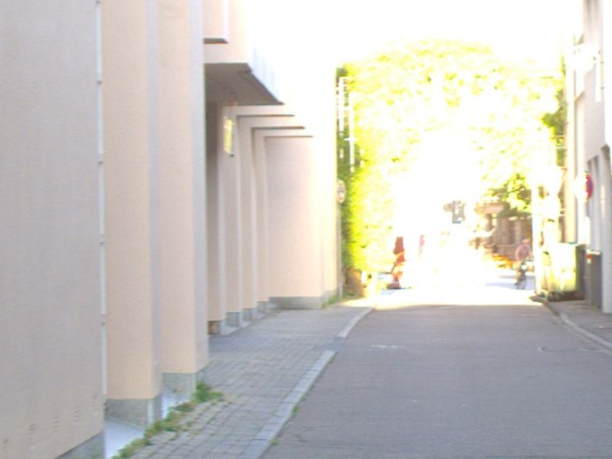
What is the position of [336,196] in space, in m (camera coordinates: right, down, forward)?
(0.67, -0.72, 65.54)

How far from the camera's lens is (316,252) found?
6558 centimetres

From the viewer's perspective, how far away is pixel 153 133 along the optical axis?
22779mm

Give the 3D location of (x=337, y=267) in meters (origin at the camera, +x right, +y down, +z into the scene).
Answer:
(0.68, 0.83, 65.54)

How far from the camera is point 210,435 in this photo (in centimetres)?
2234

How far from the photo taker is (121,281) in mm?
18959

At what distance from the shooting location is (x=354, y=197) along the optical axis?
232ft

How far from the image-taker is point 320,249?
65562mm

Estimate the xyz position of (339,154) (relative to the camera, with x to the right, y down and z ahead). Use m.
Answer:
(0.72, -1.62, 65.56)

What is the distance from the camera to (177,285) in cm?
2293

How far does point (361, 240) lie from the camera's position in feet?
247

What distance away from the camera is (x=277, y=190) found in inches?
2210
